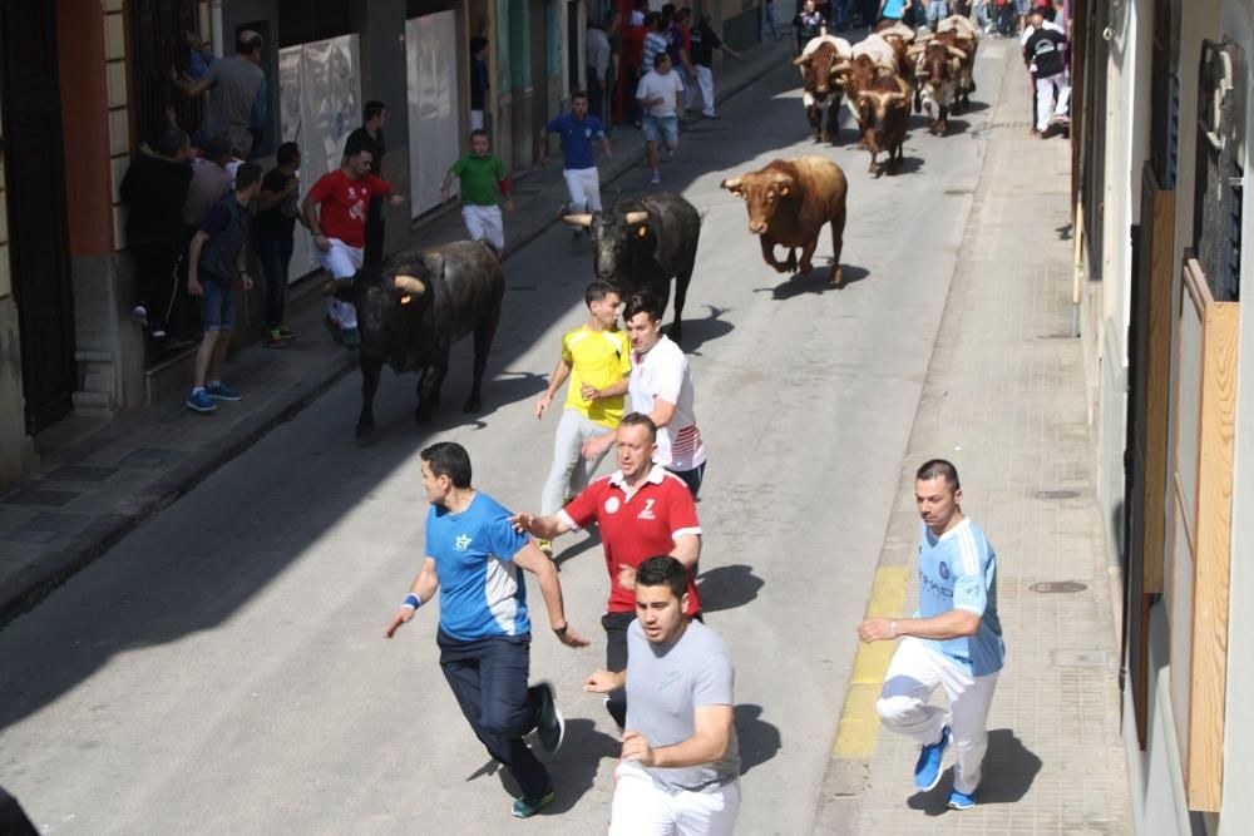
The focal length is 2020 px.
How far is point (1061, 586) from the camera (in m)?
12.297
